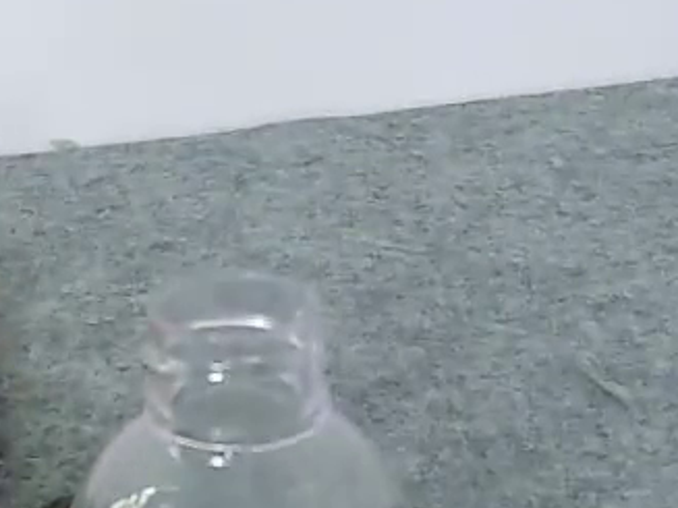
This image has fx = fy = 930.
> How far is the surface at [409, 3] away from the surface at [631, 32]?
[A] 14.5 cm
[B] 30.6 cm
[C] 64.6 cm
[D] 136.4 cm
[A] 14.5 cm
> Find the distance between the surface at [618, 283] and the camera.
[A] 69.6 cm
[B] 45.2 cm
[C] 165.3 cm
[D] 107.3 cm
[B] 45.2 cm
> Could you figure out which of the surface at [631, 32] and the surface at [442, 233] is farther away?
[A] the surface at [631, 32]
[B] the surface at [442, 233]
[A] the surface at [631, 32]
> Camera-to-surface at [409, 3] range?
[A] 34.6 cm
[B] 54.8 cm
[B] 54.8 cm
> If you measured straight from the surface at [479, 289] to the surface at [473, 477] with a ruler, what would you get?
[A] 23.1 cm
[B] 11.3 cm
[C] 47.2 cm
[B] 11.3 cm
> How far away from the viewer does the surface at [473, 477] sit?
[A] 35.5 cm
[B] 60.1 cm
[A] 35.5 cm
> From this vantage point, how far off is the surface at [479, 289]?
[A] 199.7 cm
[B] 94.1 cm
[C] 44.3 cm
[C] 44.3 cm
